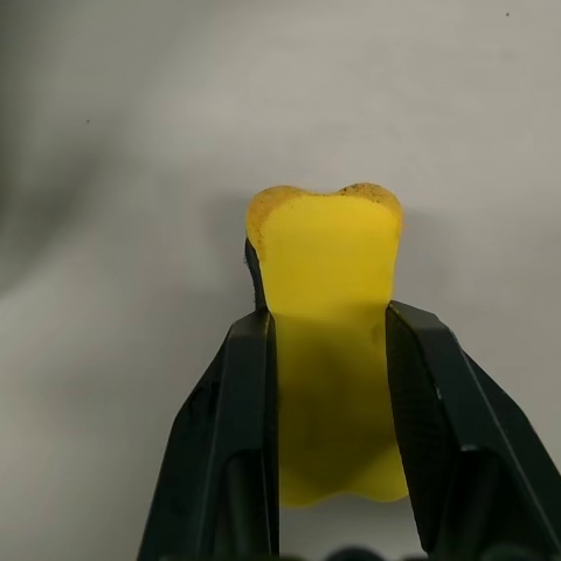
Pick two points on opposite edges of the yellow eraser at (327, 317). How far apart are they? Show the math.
Physical span: about 6.1 cm
Opposite edges: (323, 194), (333, 494)
Apparent span = sqrt((333 - 323)^2 + (494 - 194)^2) = 300 px
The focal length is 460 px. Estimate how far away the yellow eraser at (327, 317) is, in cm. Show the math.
Distance = focal length * physical span / apparent span = 460 * 6.1 / 300 = 9.4 cm
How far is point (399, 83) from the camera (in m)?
0.145
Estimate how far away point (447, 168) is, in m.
0.138
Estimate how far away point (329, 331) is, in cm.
9.5
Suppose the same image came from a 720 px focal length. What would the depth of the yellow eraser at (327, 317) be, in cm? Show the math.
Distance = focal length * physical span / apparent span = 720 * 6.1 / 300 = 14.6 cm
